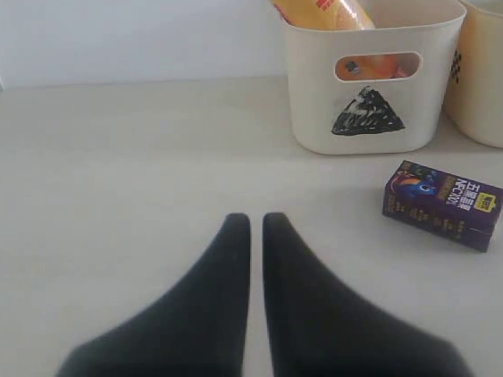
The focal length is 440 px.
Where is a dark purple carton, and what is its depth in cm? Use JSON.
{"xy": [457, 207], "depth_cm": 35.5}
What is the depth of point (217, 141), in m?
0.540
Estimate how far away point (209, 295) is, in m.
0.074
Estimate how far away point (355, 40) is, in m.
0.399
